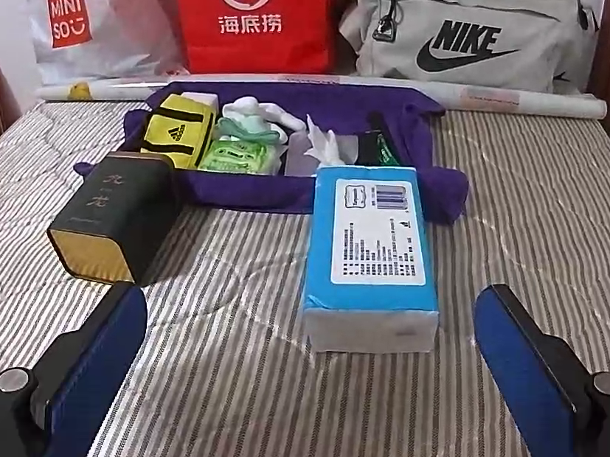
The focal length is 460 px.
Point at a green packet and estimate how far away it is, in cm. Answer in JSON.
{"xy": [226, 156], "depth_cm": 46.9}
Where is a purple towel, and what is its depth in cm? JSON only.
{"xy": [340, 110], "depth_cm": 58.5}
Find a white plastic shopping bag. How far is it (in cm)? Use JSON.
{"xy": [99, 23], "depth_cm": 59.6}
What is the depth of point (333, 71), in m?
0.69
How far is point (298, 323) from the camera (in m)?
0.33
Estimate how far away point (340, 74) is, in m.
0.70
